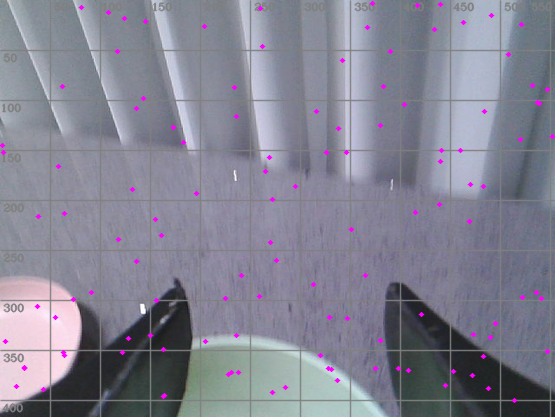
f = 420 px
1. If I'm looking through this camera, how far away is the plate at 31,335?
15.1 inches.
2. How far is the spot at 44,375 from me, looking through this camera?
13.7 inches.
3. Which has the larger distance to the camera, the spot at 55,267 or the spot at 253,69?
The spot at 253,69.
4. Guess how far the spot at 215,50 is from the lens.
22.9 inches.
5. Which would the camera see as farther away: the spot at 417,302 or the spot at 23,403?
The spot at 417,302.
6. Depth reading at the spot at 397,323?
3.8 inches.
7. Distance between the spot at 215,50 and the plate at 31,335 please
15.9 inches.
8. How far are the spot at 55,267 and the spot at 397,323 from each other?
18.4 inches.
